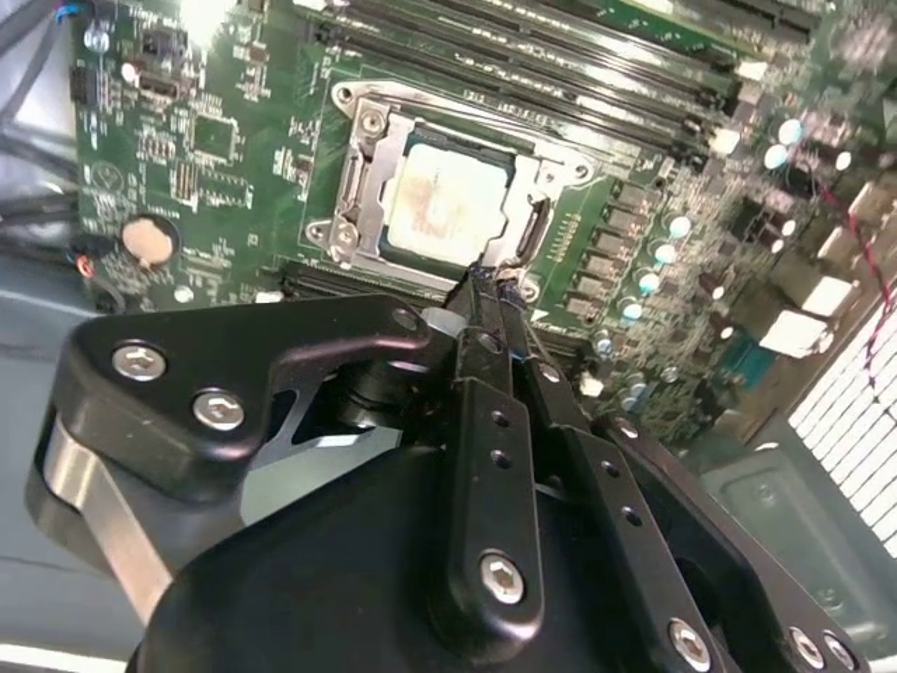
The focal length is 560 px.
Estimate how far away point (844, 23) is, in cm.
18.9
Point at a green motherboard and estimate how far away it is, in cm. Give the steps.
Pixel: (639, 129)
Opposite edges: (83, 219), (831, 219)
Size in the image = 831 - 83 = 748 px
Physical size ≈ 30.3 cm
Distance = focal length * physical size / size in the image = 560 * 30.3 / 748 = 22.7 cm
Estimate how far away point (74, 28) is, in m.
0.191
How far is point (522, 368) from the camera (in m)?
0.128
